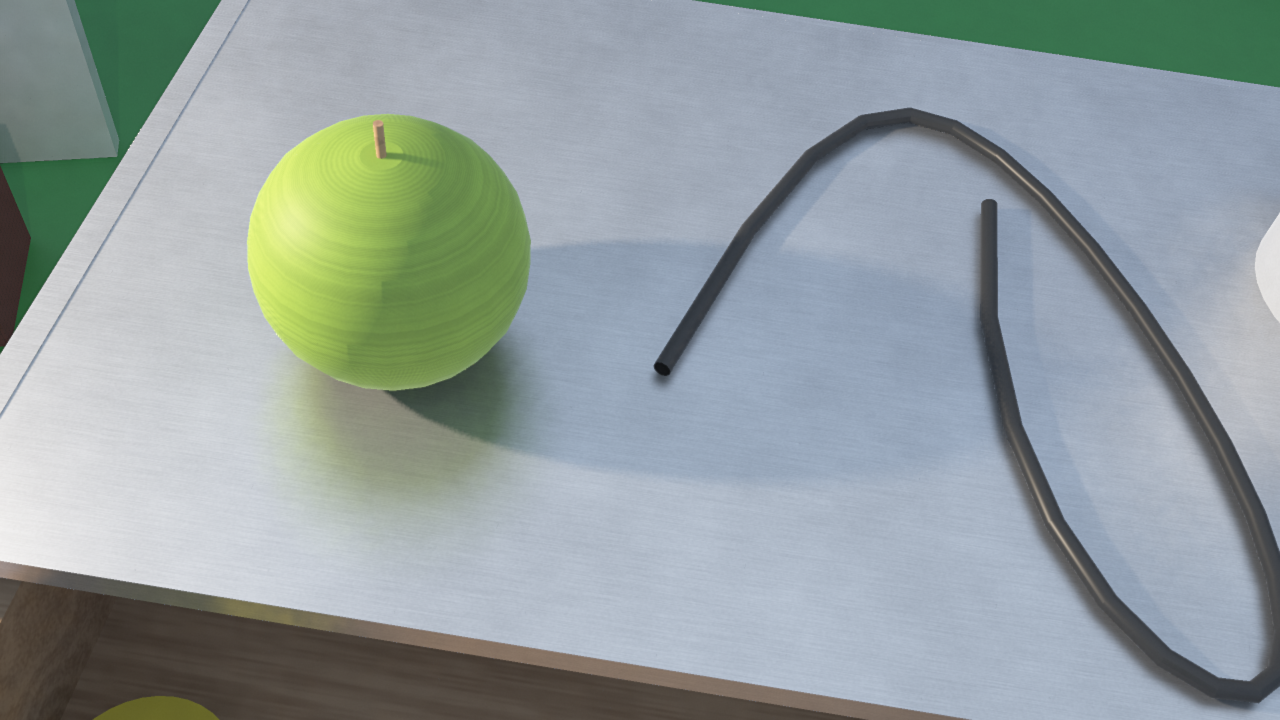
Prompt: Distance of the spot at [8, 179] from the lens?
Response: 2065 mm.

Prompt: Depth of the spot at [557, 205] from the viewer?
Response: 398 mm.

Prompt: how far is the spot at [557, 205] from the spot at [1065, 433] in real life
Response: 172 mm.

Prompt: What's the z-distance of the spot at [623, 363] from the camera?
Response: 358 mm.

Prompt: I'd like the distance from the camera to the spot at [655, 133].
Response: 425 mm.

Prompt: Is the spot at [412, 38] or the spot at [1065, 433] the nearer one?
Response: The spot at [1065, 433].

